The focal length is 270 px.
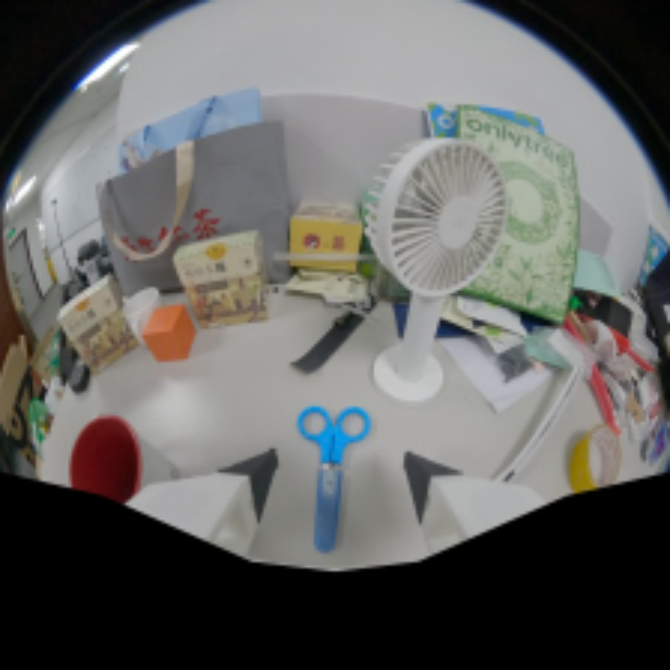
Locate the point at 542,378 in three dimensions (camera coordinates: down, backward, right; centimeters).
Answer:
(5.0, -23.4, 24.8)

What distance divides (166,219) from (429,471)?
1.175ft

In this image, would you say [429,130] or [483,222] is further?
[429,130]

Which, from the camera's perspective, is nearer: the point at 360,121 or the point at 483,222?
the point at 483,222

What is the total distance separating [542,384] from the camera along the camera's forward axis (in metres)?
0.23

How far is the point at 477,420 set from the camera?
0.21 m

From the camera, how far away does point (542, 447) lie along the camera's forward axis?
0.17m

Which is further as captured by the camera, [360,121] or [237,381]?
[360,121]

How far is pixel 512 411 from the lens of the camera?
8.29 inches

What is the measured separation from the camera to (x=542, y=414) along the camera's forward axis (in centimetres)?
20.0

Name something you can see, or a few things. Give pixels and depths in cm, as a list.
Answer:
- white table [495, 450]: 18.4 cm
- white desk fan [432, 240]: 13.7 cm

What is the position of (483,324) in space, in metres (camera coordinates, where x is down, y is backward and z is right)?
(-0.015, -0.281, 0.179)

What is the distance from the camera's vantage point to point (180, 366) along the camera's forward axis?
26.6cm

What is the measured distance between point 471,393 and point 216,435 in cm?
24.5

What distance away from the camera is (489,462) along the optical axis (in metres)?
0.18

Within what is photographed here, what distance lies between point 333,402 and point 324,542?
126mm

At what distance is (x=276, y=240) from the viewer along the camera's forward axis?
0.32 meters

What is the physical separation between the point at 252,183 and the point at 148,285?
0.24 metres
